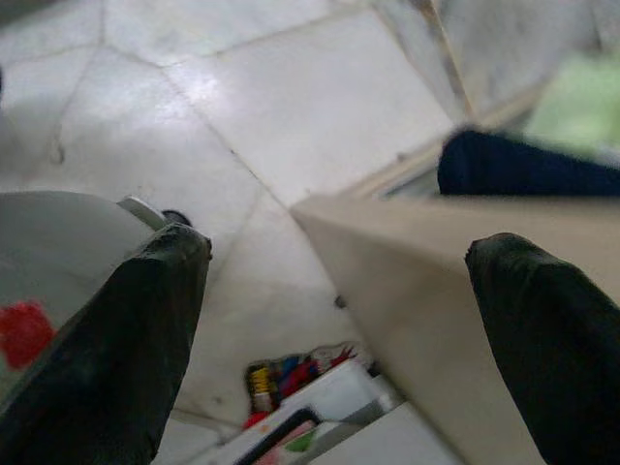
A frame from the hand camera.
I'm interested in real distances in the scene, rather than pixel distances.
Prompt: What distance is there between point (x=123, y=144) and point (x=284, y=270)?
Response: That's roughly 307 mm.

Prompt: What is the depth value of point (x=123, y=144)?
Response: Around 583 mm.

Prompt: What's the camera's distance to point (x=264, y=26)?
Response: About 605 mm from the camera.

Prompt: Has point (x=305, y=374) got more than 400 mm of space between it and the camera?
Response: yes

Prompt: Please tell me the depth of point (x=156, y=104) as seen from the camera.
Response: Approximately 588 mm.

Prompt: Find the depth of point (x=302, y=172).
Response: I'd estimate 632 mm.

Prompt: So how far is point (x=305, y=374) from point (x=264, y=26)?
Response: Around 539 mm, point to point.

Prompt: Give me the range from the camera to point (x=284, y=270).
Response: Around 634 mm.

